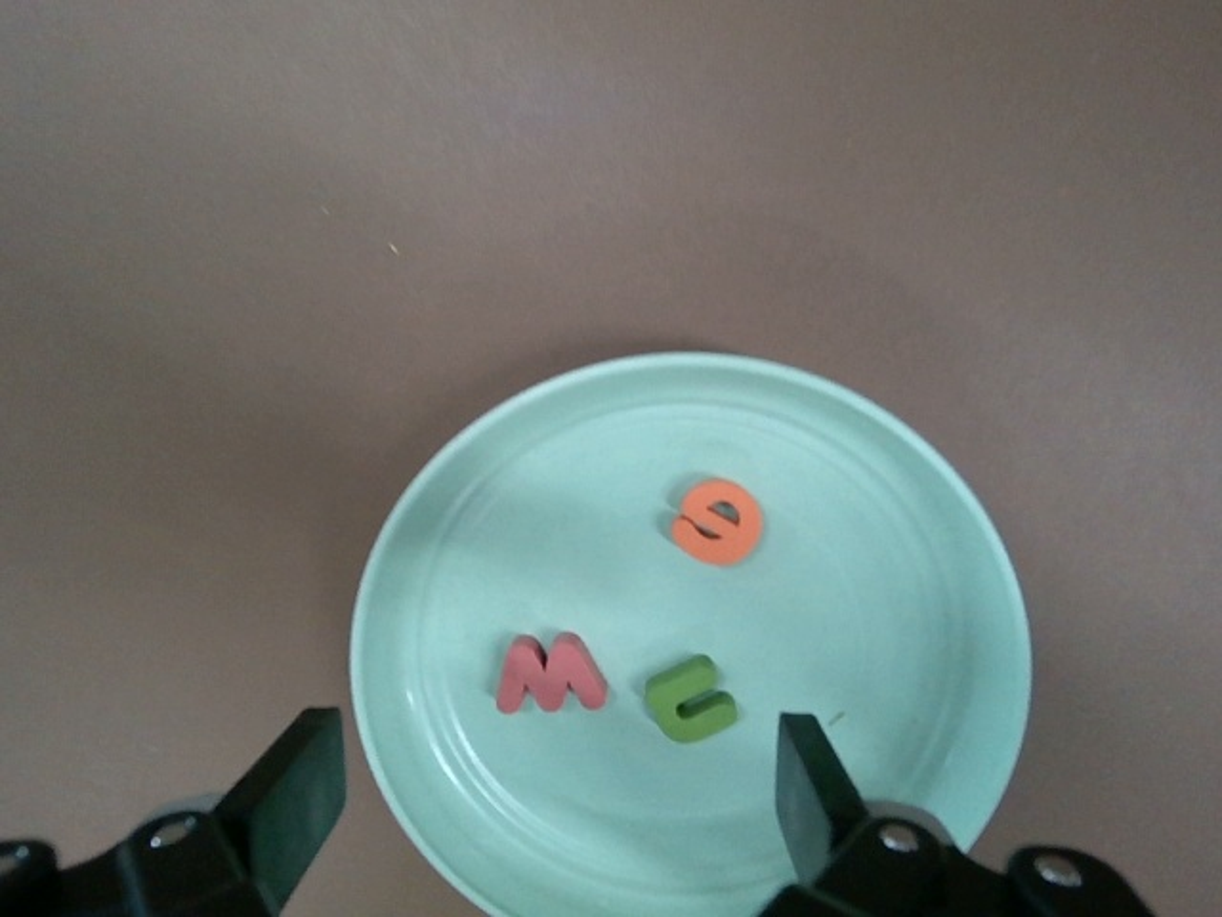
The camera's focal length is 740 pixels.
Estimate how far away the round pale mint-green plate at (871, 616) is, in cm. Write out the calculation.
True size: about 19.5 cm
Edges: (354, 635), (1028, 635)
Apparent size = 1028 - 354 = 674 px
Depth = focal length * true size / apparent size = 740 * 19.5 / 674 = 21.4 cm
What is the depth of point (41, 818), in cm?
27.4
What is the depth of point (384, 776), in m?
0.23
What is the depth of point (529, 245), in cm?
22.1
